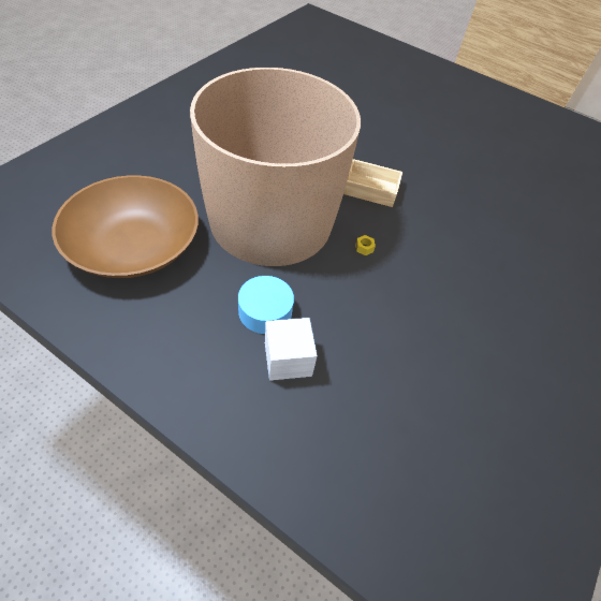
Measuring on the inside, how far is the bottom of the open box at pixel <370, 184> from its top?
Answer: 18 millimeters
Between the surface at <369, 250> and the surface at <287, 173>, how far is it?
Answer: 163 millimeters
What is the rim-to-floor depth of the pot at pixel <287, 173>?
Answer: 132 millimeters
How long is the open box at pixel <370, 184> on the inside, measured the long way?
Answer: 60 millimeters
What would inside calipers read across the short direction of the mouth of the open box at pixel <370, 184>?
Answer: 40 millimeters
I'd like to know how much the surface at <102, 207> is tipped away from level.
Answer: 42 degrees
